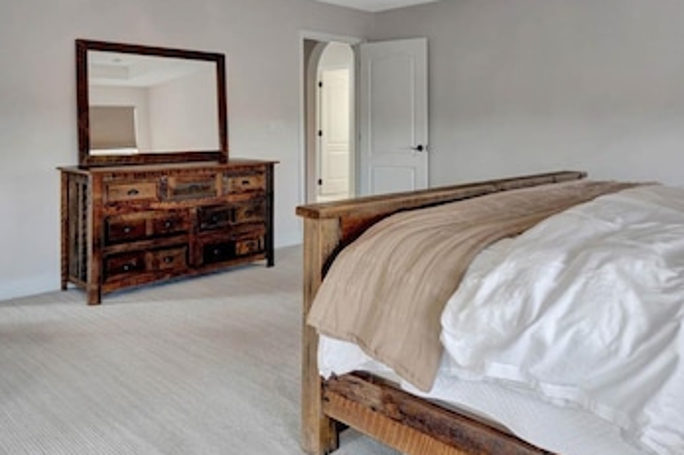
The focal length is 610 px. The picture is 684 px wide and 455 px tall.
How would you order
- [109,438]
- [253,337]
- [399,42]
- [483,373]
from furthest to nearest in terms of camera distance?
[399,42] > [253,337] > [109,438] > [483,373]

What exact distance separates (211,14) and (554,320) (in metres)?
4.40

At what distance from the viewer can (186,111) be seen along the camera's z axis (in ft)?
16.2

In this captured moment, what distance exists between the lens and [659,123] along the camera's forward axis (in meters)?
4.33

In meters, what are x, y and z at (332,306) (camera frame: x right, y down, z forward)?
(-0.02, 0.24, 1.94)

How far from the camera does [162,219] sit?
4381 millimetres

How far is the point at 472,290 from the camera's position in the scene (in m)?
1.60

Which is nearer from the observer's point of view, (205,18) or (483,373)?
(483,373)

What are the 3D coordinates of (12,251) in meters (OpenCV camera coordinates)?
(-2.19, 0.13, 4.31)

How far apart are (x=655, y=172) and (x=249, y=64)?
3477 mm

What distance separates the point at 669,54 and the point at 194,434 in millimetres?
4001

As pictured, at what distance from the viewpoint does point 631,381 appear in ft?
4.25

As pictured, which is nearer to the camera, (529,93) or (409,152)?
(529,93)

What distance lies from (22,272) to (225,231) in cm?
135

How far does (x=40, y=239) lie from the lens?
4.42m

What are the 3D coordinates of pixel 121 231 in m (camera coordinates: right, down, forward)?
(-1.45, 0.01, 4.20)

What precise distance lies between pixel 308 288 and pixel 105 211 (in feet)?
8.08

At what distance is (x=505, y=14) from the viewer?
5.09m

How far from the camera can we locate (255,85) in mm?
5404

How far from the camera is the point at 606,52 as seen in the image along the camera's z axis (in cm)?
451

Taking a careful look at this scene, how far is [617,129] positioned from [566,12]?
1.05 m

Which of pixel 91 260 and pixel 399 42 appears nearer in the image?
pixel 91 260

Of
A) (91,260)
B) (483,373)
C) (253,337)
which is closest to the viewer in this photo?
(483,373)
